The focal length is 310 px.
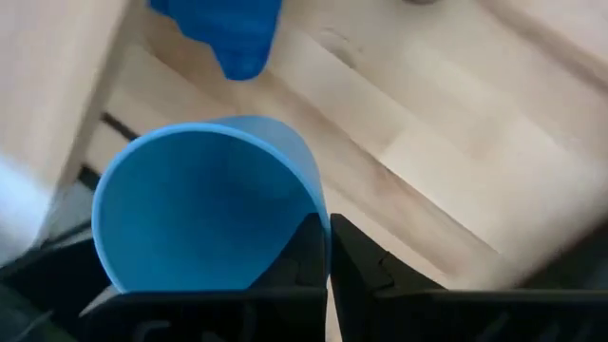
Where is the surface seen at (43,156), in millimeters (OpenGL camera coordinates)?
(-129, 8, -151)

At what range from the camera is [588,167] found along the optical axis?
0.227 m

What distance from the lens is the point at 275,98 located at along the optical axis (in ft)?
0.867

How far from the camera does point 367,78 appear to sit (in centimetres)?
24.3

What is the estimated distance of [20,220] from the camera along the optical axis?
0.166 m

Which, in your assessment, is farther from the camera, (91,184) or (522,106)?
(91,184)

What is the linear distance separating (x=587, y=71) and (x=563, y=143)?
2.00 inches

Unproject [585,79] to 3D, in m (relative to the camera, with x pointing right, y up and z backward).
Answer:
(0.196, 0.065, -0.211)

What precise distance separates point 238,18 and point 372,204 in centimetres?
18.7

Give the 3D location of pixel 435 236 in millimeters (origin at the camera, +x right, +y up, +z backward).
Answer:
(117, -56, -269)

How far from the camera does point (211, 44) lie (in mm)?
243

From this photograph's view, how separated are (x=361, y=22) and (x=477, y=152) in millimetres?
135

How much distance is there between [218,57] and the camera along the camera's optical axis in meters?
0.248

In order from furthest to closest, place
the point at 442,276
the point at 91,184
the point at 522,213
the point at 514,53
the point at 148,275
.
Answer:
the point at 91,184
the point at 442,276
the point at 522,213
the point at 514,53
the point at 148,275

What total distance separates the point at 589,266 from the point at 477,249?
0.073 metres

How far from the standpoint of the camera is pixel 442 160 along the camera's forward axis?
0.249 metres

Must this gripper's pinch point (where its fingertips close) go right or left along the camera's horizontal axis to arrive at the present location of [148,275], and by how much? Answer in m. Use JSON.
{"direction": "left", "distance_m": 0.066}

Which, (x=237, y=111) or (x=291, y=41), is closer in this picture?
(x=291, y=41)

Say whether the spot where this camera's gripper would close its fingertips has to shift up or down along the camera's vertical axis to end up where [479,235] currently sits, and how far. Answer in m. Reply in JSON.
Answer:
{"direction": "down", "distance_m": 0.035}

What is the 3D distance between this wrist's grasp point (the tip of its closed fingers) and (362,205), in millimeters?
173

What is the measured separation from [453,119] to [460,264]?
130 millimetres

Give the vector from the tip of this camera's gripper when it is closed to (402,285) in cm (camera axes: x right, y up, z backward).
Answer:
(0.9, -0.4, 4.9)

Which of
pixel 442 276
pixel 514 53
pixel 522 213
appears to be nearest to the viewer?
pixel 514 53

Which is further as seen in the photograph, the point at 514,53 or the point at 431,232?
the point at 431,232

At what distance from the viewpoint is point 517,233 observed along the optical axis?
25.3cm

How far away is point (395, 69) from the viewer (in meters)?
0.236

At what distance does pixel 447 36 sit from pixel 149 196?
0.729 ft
